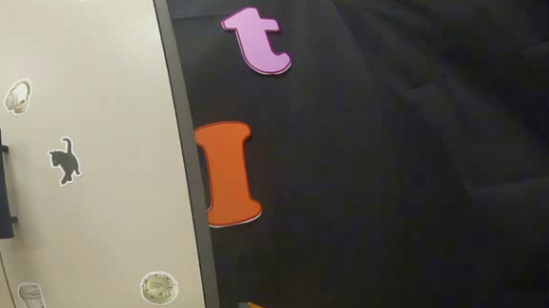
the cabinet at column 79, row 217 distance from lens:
27.4cm
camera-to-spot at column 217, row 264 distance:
80.7cm
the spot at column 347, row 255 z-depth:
90.5cm
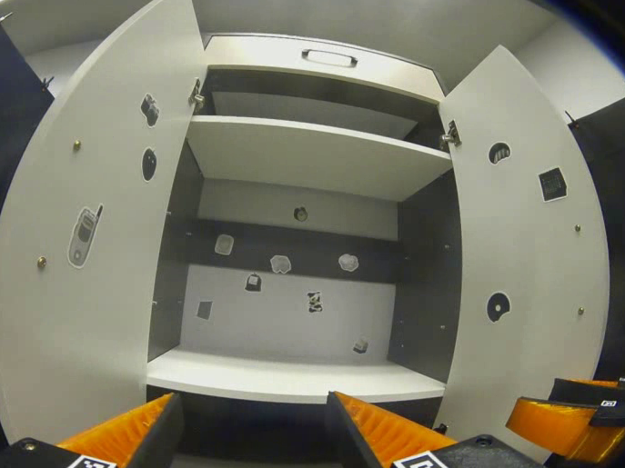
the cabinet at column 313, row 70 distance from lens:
47.9cm
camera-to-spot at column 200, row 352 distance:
52.9cm
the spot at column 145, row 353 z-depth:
29.0cm
